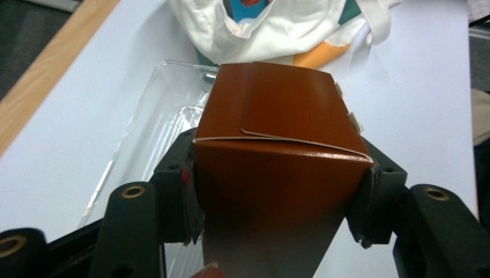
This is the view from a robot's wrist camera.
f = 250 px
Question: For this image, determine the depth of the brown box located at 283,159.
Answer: 3.0 inches

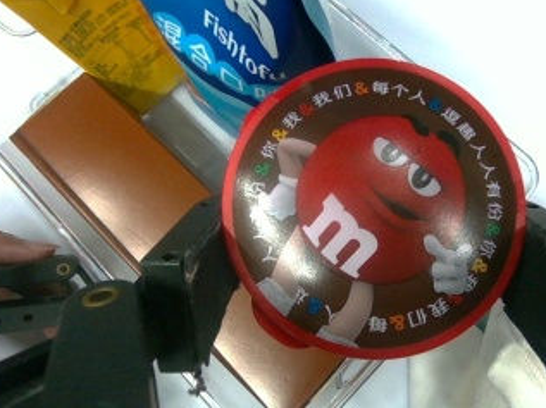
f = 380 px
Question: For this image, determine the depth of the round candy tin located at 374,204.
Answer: 3.3 inches

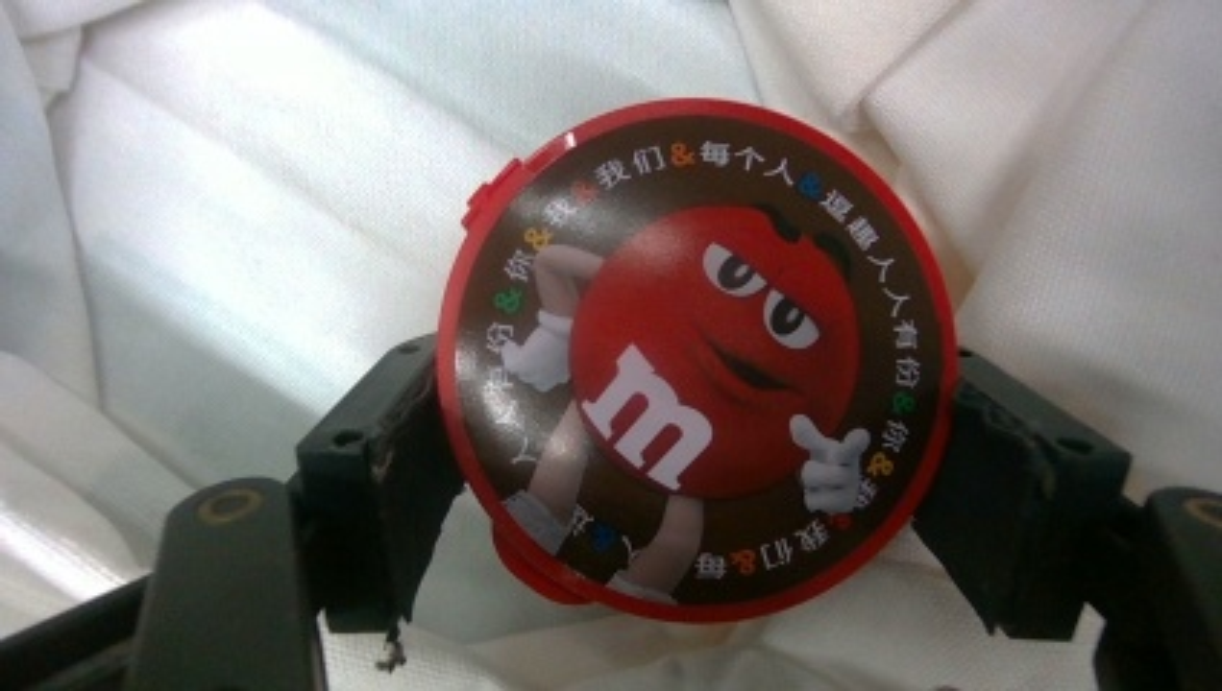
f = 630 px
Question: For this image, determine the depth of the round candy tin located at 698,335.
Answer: 3.2 inches

